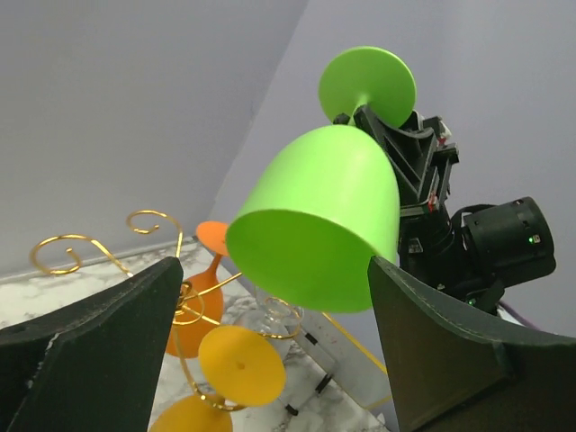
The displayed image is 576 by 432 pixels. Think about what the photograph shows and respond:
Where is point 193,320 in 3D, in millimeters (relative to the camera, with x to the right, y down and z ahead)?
(-97, 99, 347)

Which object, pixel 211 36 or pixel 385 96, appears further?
pixel 211 36

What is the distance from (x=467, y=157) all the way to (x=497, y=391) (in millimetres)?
668

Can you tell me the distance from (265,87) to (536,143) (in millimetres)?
585

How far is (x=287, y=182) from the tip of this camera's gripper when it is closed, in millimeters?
39

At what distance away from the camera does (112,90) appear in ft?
1.913

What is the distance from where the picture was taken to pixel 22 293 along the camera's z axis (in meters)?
0.624

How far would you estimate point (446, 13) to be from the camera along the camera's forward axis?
2.058ft

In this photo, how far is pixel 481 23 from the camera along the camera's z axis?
601mm

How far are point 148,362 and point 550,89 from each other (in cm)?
69.8

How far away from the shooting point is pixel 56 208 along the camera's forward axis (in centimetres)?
64.2

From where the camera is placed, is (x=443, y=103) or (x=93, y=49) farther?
(x=443, y=103)

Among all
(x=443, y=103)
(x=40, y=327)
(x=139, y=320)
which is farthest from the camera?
(x=443, y=103)

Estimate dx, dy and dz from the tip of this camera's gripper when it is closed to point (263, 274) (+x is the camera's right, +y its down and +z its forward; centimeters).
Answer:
(-0.8, 1.0, 3.8)

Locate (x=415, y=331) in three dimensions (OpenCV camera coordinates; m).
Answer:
(0.034, 0.031, 0.097)

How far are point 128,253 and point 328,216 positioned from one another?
809 mm

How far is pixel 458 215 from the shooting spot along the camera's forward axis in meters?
0.336

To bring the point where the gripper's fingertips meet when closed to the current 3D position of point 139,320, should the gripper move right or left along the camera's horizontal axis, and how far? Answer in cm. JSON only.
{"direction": "left", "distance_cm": 4.0}

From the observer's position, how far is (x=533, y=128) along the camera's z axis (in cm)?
58.4

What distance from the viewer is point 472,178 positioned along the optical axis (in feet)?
2.119

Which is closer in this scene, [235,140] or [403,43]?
[403,43]

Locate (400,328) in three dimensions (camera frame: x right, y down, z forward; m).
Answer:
(0.034, 0.033, 0.108)

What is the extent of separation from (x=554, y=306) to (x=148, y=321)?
71.5 centimetres

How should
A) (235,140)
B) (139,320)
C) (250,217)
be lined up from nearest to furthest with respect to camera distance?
(139,320) → (250,217) → (235,140)

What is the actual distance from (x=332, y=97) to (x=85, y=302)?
9.27 inches

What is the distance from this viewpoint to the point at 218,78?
73.8 centimetres

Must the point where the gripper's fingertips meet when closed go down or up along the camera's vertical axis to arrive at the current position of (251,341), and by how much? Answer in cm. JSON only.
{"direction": "down", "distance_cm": 8.7}
